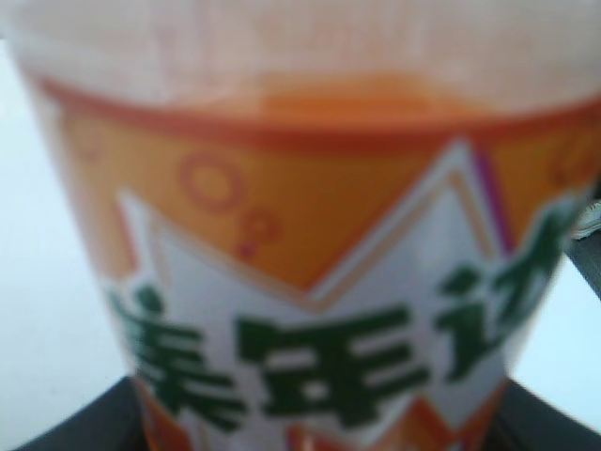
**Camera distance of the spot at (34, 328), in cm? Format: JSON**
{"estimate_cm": 18.3}

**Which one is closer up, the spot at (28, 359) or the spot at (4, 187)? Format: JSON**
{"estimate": "spot at (28, 359)"}

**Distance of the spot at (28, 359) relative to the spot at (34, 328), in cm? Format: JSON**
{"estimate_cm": 1.4}

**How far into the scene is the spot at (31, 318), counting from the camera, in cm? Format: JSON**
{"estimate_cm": 18.7}

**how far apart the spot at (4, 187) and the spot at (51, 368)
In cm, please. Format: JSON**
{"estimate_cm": 13.5}

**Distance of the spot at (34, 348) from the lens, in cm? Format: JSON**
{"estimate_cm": 17.6}

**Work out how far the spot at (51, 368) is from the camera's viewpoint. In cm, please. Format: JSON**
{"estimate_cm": 16.9}

